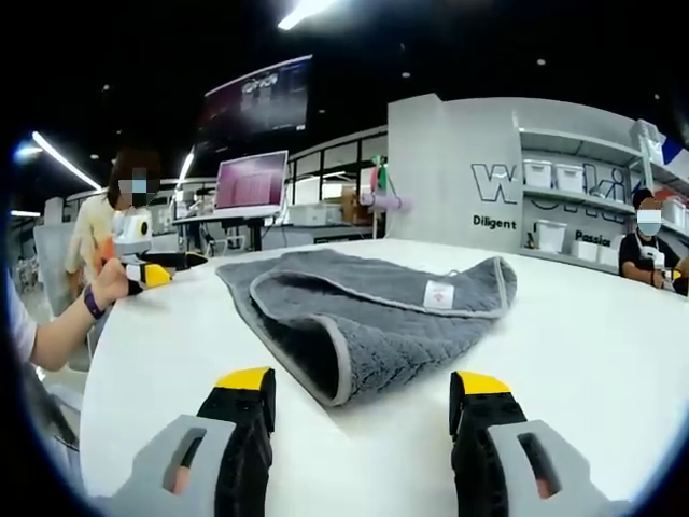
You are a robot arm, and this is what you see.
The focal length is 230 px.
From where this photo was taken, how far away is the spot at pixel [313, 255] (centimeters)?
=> 53.5 cm
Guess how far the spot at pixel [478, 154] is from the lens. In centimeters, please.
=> 221.2 cm
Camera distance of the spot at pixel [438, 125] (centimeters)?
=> 231.2 cm
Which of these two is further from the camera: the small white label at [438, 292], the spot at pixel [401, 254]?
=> The spot at pixel [401, 254]
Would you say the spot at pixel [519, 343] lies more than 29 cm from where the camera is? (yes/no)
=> No
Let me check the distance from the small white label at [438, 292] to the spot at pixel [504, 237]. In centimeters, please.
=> 258.4 cm
